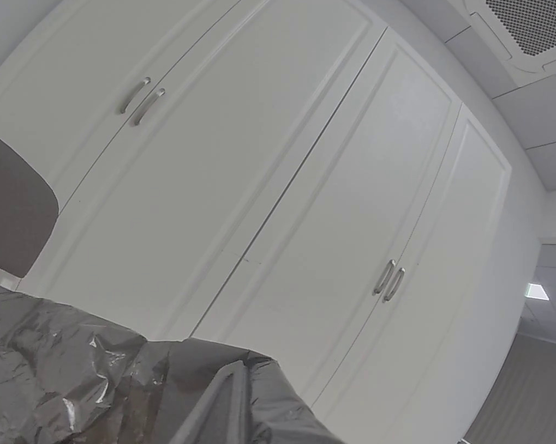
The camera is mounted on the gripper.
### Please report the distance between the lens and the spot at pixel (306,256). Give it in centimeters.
69.7

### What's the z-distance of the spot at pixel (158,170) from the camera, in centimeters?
58.6

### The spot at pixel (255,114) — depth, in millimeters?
663

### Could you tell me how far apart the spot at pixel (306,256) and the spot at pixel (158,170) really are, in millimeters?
406

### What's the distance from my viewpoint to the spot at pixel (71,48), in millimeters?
515

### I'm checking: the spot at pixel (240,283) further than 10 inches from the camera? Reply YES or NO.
YES.

